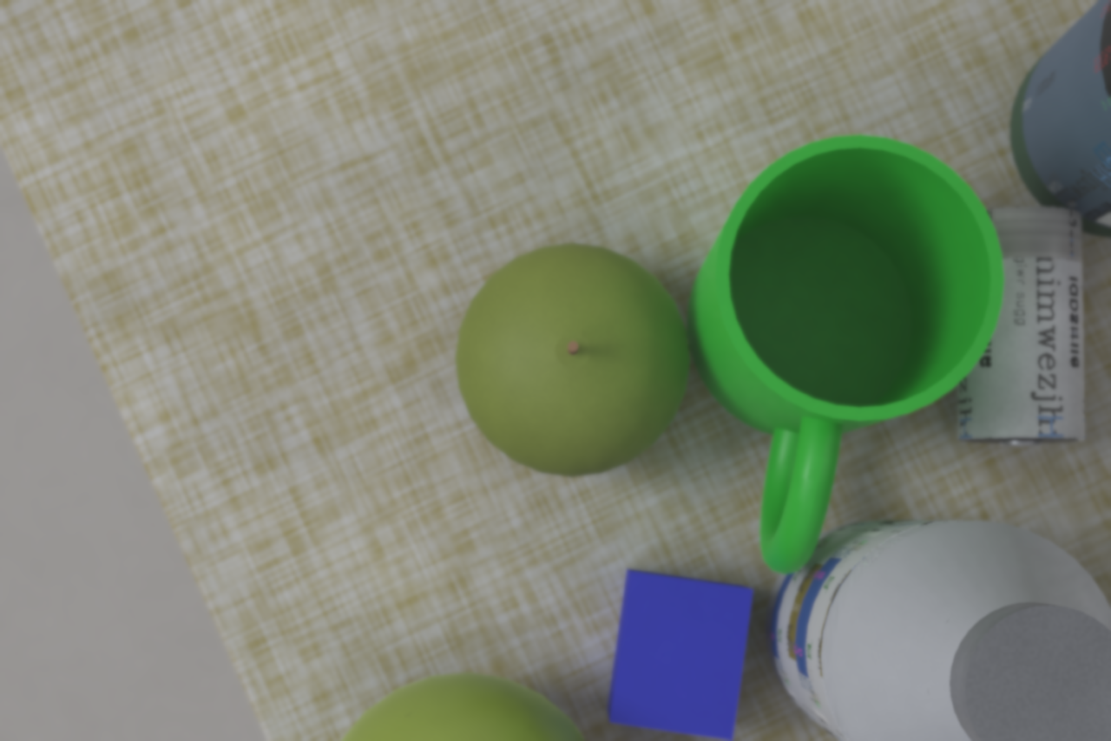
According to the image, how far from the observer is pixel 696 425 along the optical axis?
507 mm

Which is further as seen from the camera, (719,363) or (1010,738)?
(719,363)

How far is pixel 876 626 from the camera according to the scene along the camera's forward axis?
0.364 meters

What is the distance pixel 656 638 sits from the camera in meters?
0.472

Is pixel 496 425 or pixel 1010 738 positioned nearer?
pixel 1010 738

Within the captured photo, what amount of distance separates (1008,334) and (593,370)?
11.2 centimetres

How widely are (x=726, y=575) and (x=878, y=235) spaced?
0.102 meters

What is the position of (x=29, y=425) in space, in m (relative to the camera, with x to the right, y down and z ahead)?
(-0.327, 0.034, 1.133)

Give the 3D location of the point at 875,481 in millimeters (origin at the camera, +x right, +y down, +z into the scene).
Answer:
(89, 31, 505)

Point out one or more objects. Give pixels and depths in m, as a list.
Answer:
- block (679, 654): 0.471 m
- mug (840, 311): 0.505 m

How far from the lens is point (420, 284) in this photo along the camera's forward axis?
511mm

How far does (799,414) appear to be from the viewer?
42.4 cm

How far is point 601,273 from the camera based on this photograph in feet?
1.511

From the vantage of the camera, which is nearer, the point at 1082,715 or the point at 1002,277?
the point at 1082,715

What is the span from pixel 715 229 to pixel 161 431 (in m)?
0.165

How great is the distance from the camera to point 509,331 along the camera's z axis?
45.6 cm

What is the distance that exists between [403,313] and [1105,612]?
0.218 metres

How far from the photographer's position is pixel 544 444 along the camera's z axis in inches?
18.10
